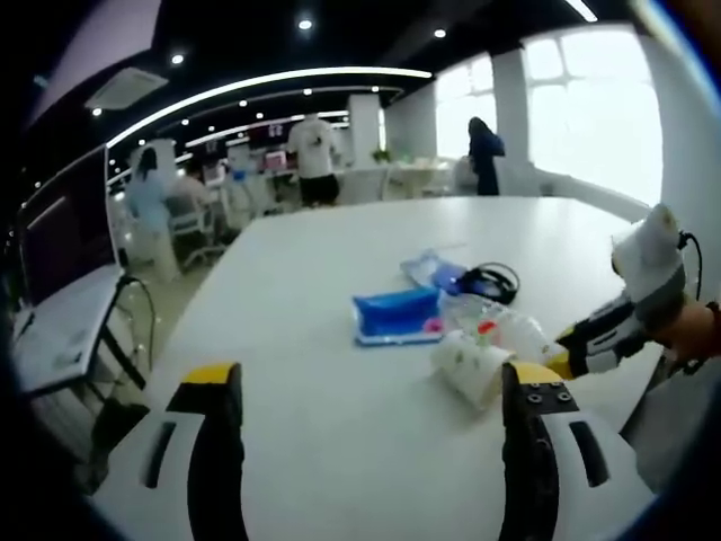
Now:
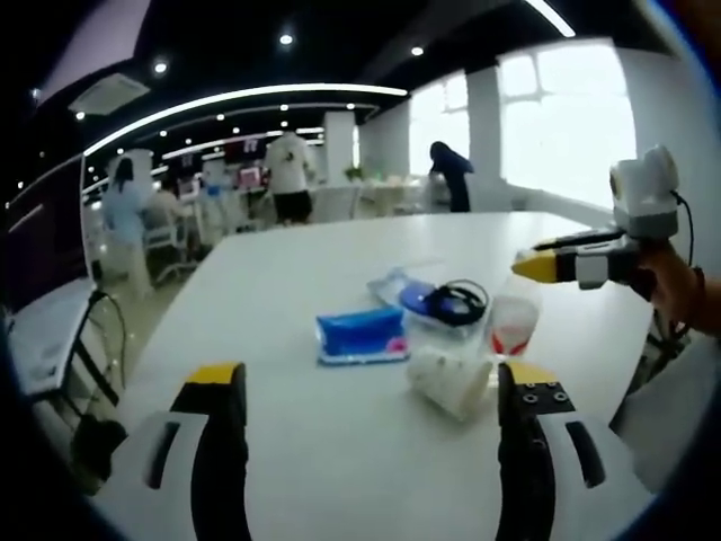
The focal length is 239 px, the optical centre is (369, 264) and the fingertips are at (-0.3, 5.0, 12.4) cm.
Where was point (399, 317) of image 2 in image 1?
[435, 298]
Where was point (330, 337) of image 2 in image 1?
[367, 317]
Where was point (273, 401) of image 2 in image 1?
[300, 384]
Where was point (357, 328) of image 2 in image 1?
[393, 309]
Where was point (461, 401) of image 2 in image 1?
[483, 391]
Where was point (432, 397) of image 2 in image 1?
[454, 385]
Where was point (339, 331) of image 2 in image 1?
[375, 312]
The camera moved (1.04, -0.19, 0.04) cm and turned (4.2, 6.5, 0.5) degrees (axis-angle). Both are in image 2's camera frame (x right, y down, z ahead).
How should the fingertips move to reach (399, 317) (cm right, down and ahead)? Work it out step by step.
Match in image 1: (435, 298)
Lens distortion: small
With the camera's turn undone = (435, 298) rotated by (-4.2, -6.5, -0.5) degrees = (408, 315)
Parallax in x = 408 - 399 = 9 px, too small to triangulate
Depth by eye ~ 34.2 cm
Right of the camera ~ 4.4 cm
Down from the camera ~ 7.8 cm
Offset = (right, down, depth) - fingertips = (4.4, 7.8, 34.2) - (-0.3, 5.0, 12.4) = (4.7, 2.8, 21.8) cm
If I closed now, would that point be between the fingertips? no
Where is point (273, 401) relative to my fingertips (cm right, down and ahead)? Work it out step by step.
Match in image 1: (300, 384)
Lens distortion: too large to triangulate
Depth by eye ~ 23.6 cm
Right of the camera ~ -11.6 cm
Down from the camera ~ 16.6 cm
Offset = (right, down, depth) - fingertips = (-11.6, 16.6, 23.6) - (-0.3, 5.0, 12.4) = (-11.3, 11.6, 11.2) cm
If I closed now, would that point be between the fingertips? no
